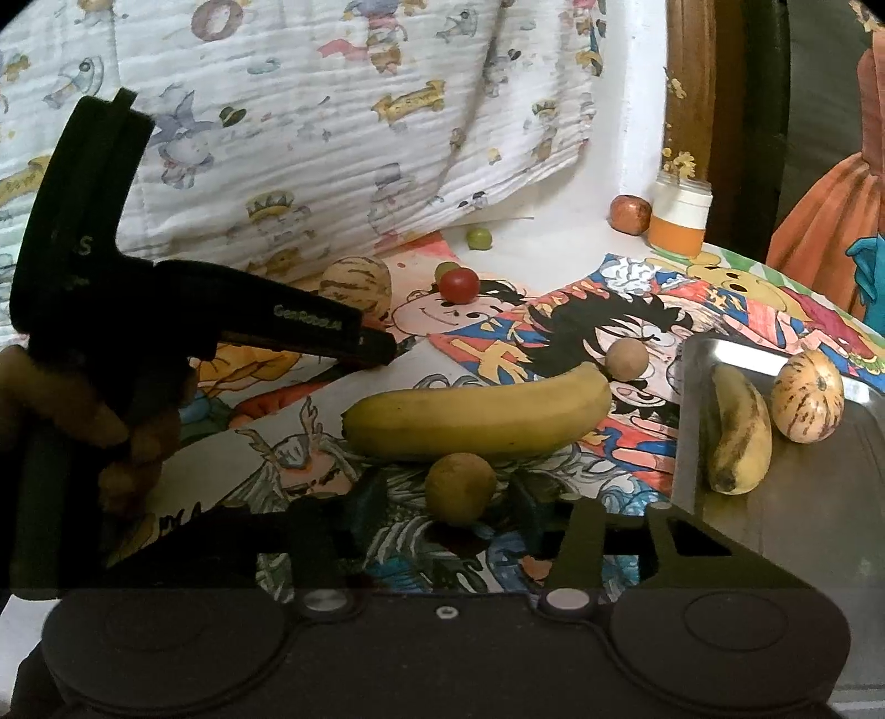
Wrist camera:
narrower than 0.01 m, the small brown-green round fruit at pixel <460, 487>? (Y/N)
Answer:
N
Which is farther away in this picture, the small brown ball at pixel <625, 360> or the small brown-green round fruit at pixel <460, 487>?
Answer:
The small brown ball
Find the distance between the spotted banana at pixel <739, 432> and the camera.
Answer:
6 in
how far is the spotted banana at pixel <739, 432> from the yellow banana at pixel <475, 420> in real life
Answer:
5 in
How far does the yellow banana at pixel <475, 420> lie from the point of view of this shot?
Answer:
6 in
